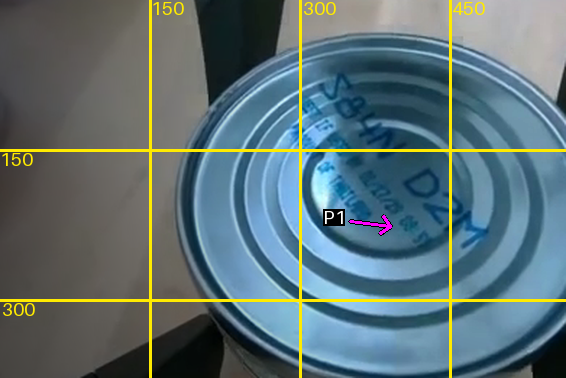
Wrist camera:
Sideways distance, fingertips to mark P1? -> 1 mm to the right, roughly.
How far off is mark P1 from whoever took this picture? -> Around 83 mm.
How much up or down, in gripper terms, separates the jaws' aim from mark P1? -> 30 mm up.
